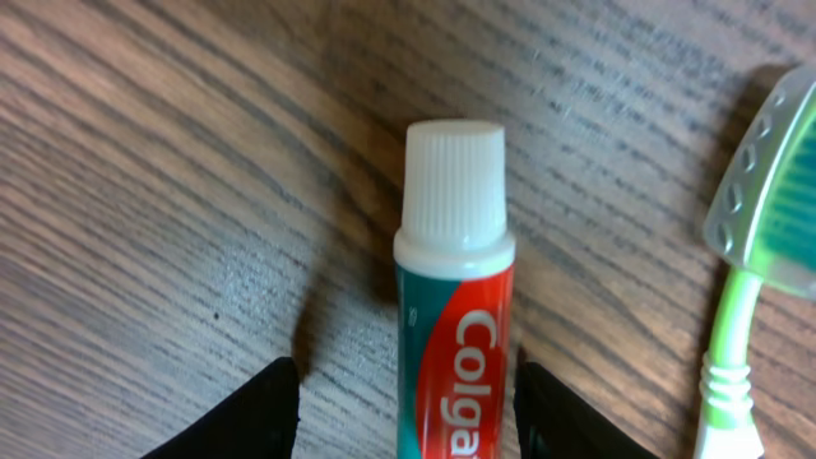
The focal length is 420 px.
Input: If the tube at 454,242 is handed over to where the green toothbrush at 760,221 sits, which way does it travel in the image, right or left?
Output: right
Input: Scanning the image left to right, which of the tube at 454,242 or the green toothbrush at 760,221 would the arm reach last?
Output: the green toothbrush
